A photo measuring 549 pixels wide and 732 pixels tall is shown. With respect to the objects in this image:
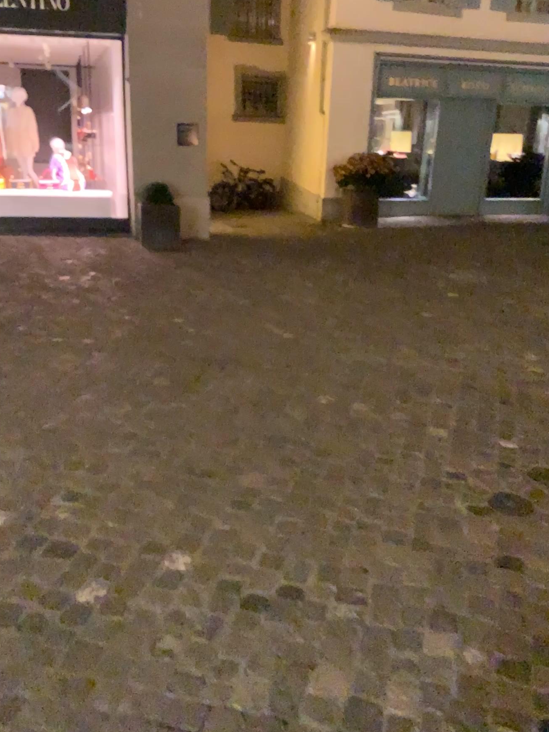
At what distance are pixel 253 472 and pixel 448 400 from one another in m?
1.37

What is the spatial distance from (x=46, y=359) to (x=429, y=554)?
278 cm

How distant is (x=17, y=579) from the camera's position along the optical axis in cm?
219

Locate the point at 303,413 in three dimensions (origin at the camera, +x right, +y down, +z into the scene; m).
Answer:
(0.15, 0.25, 3.54)

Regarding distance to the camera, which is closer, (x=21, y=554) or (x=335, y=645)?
(x=335, y=645)

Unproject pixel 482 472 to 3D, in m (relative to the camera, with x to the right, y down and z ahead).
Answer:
(0.91, 0.46, 2.95)

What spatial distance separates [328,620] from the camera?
2054 millimetres

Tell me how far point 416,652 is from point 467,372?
249 centimetres

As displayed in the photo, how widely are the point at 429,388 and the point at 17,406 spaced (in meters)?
2.27

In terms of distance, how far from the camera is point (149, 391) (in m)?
3.76

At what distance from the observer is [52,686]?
180 centimetres

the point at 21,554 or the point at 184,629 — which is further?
the point at 21,554

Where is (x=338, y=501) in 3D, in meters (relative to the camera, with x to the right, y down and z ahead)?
(0.25, 0.54, 2.70)

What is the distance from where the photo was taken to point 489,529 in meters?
2.53

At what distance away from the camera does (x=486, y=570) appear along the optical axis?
2.29 m

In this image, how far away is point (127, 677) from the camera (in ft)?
6.05

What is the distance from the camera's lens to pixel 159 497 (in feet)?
8.77

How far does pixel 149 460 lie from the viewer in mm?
2968

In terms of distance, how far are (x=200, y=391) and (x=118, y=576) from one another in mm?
1658

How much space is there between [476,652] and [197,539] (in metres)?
1.00
